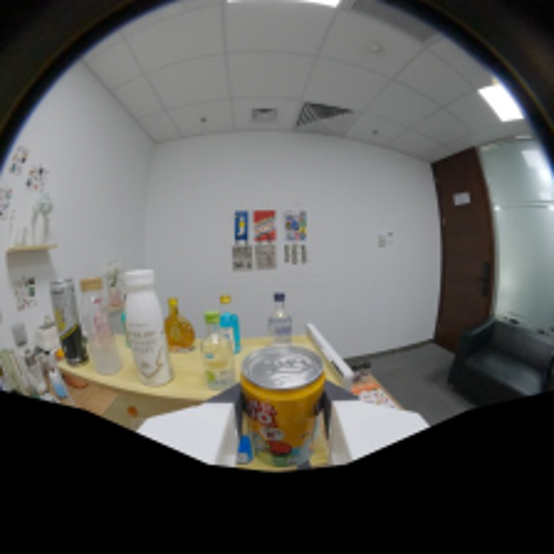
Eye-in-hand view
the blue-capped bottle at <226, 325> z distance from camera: 12.8 inches
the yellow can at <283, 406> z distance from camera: 3.7 inches
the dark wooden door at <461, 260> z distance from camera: 75.9 inches
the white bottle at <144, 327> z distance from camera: 8.4 inches
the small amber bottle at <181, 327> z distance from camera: 13.0 inches
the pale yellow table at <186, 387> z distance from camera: 9.1 inches
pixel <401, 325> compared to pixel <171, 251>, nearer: pixel <171, 251>
